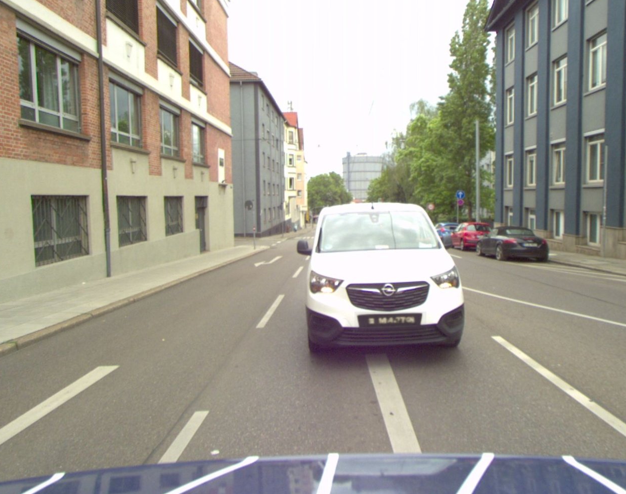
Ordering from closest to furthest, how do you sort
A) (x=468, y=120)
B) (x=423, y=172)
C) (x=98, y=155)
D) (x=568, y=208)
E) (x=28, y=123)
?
(x=28, y=123)
(x=98, y=155)
(x=568, y=208)
(x=468, y=120)
(x=423, y=172)

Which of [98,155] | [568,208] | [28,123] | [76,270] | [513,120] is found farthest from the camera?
[513,120]

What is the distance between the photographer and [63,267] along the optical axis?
11.3m

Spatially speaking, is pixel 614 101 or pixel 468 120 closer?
pixel 614 101

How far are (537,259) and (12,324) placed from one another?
15.7 m

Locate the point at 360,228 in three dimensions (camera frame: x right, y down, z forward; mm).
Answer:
(653, -260, 6113)

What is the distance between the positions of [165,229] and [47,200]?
7043 mm

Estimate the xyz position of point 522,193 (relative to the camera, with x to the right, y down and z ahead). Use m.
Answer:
(11.66, -3.01, 24.76)

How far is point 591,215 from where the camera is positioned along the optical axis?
1863 cm

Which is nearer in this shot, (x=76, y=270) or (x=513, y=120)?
(x=76, y=270)

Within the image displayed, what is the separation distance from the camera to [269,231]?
44.1 meters

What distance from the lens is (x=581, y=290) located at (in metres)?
10.5

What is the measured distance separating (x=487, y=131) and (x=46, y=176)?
3573 centimetres

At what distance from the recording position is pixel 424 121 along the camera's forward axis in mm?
49295

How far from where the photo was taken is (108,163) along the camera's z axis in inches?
525

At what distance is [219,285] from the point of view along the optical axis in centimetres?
1301

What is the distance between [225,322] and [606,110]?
666 inches

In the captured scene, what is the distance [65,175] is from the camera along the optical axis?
36.8ft

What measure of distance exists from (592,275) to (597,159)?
7670mm

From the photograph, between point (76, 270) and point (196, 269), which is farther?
point (196, 269)

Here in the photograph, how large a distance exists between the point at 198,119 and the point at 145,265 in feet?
30.0

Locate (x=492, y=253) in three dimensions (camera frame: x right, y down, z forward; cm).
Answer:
(719, 23, 1797)

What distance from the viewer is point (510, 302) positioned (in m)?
8.92
